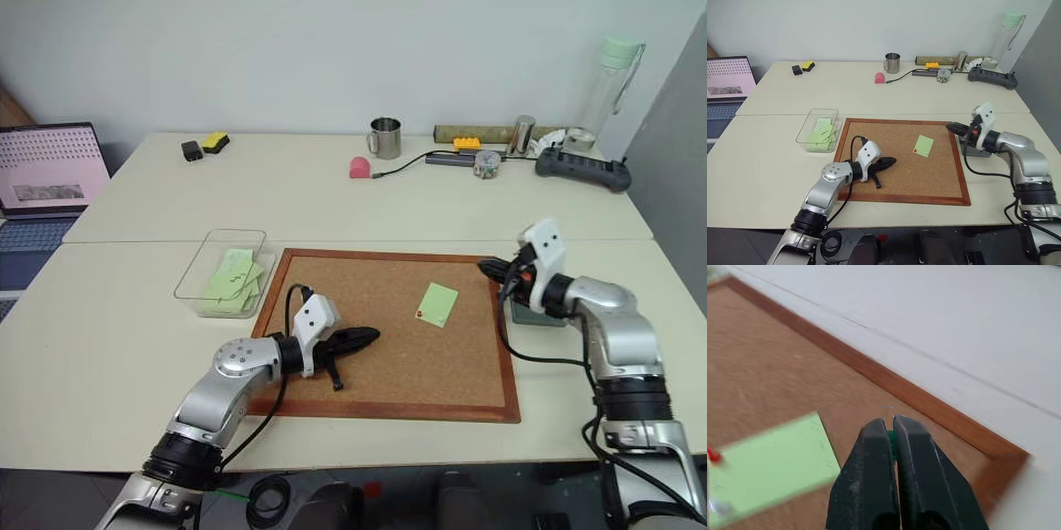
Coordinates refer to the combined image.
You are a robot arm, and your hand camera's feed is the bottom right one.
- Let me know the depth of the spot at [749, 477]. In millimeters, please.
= 162
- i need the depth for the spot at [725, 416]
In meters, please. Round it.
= 0.19
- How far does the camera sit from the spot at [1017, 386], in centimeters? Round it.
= 23
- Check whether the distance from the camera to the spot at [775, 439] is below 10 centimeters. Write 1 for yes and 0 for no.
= 0
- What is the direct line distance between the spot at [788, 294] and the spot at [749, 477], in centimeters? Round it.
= 24
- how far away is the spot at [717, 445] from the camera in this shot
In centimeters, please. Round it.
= 18
